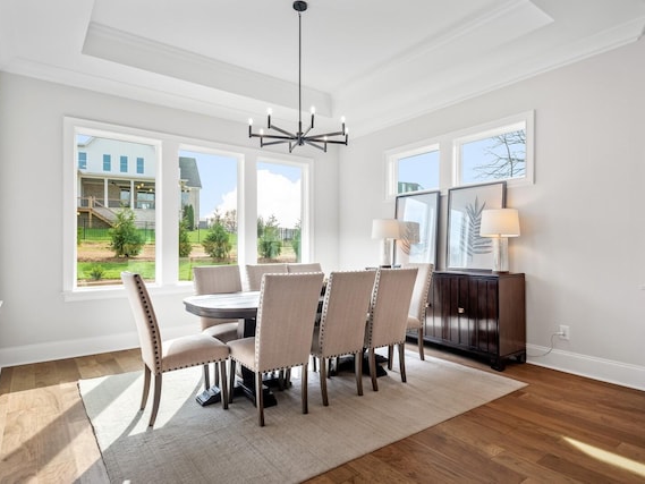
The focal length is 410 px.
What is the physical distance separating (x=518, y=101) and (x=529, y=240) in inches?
55.9

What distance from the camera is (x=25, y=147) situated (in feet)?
13.4

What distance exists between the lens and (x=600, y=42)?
11.1ft

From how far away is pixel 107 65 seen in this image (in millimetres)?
3936

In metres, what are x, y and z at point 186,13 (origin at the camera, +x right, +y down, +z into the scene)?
(-1.16, -1.96, 3.53)

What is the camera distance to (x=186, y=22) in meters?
3.67

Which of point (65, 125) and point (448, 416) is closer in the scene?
point (448, 416)

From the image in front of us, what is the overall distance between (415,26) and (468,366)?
3199 mm

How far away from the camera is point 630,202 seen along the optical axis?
10.7 feet

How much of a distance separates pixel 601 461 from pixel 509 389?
42.2 inches

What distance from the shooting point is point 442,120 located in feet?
15.9

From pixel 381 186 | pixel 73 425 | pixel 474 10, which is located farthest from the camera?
pixel 381 186

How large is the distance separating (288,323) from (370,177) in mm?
3678

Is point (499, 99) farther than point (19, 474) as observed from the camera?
Yes

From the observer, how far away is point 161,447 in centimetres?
235

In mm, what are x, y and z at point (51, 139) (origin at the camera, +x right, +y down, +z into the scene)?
(-2745, -1035, 4237)

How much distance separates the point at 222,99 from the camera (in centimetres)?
477

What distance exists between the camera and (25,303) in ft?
13.4

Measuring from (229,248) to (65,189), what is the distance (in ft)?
6.49

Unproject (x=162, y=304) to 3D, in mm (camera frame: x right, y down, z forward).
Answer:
(-1897, 742, 4918)

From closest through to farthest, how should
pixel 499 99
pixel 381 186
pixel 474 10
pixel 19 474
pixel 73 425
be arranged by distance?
pixel 19 474
pixel 73 425
pixel 474 10
pixel 499 99
pixel 381 186

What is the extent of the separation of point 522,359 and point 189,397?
9.95 feet

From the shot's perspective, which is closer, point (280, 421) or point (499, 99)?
point (280, 421)
